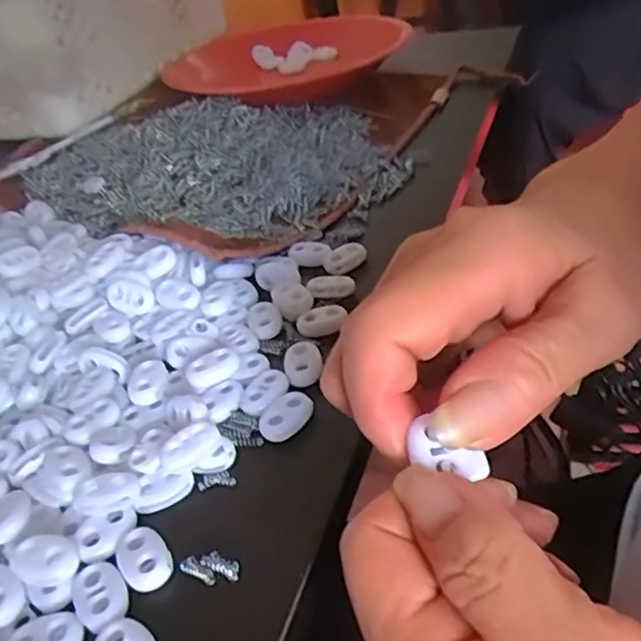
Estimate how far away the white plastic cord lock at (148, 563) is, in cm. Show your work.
Edges: (128, 532), (160, 588)
Real size ≈ 2.1 cm
Apparent size = sqrt((160 - 128)^2 + (588 - 532)^2) = 64 px
Focal length ≈ 640 px
Depth = focal length * real size / apparent size = 640 * 2.1 / 64 = 21.0 cm
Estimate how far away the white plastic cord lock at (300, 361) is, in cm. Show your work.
Edges: (303, 340), (303, 388)
Real size ≈ 1.9 cm
Apparent size = 388 - 340 = 48 px
Depth = focal length * real size / apparent size = 640 * 1.9 / 48 = 25.3 cm
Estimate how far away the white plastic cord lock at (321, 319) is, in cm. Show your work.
Edges: (295, 327), (347, 314)
Real size ≈ 2.4 cm
Apparent size = sqrt((347 - 295)^2 + (327 - 314)^2) = 54 px
Depth = focal length * real size / apparent size = 640 * 2.4 / 54 = 28.4 cm
